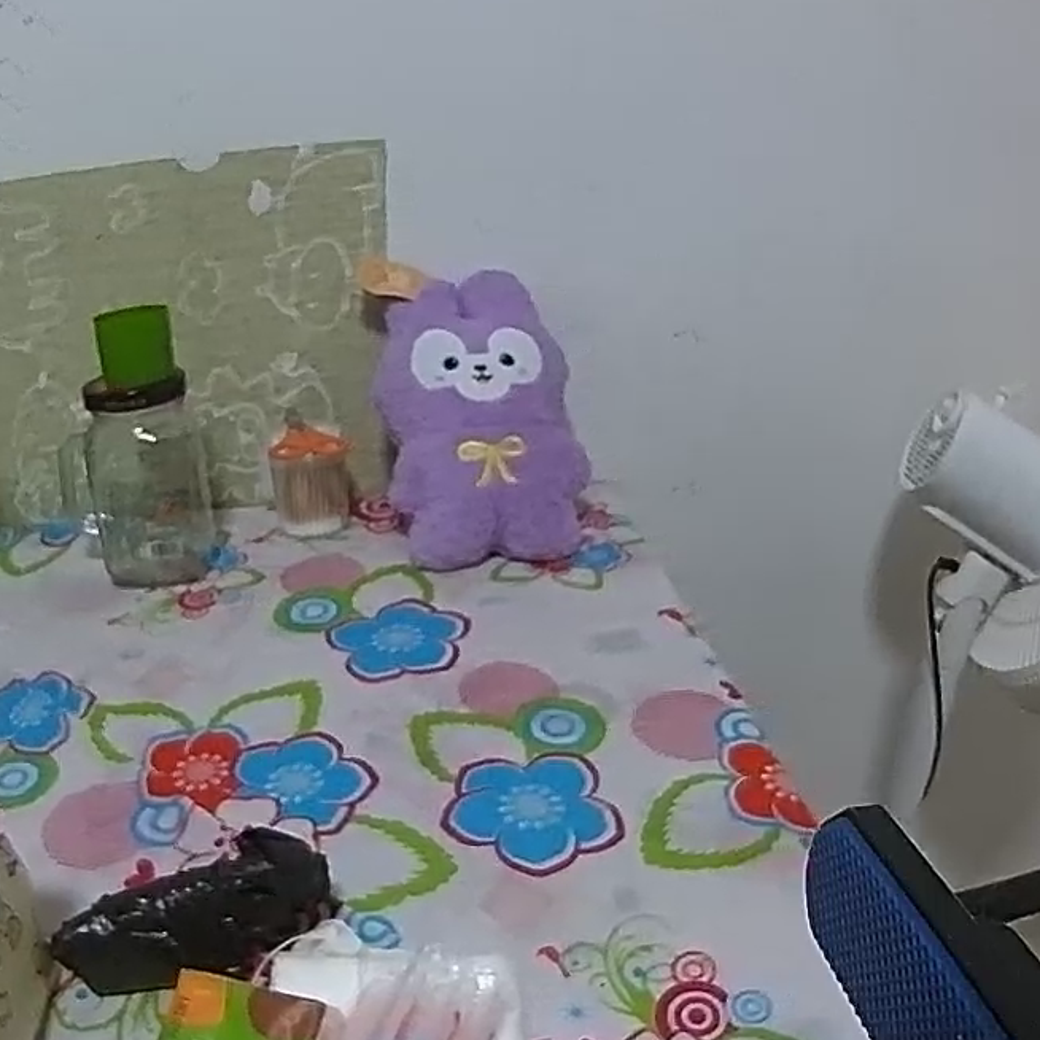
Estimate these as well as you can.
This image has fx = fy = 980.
Input: Check this for me: is the purple plush rabbit narrower than 6.8 centimetres? (yes/no)
Output: no
Input: quick one: in the image, would the purple plush rabbit go down or up to get to the cloth at (x=527, y=767)?
Output: down
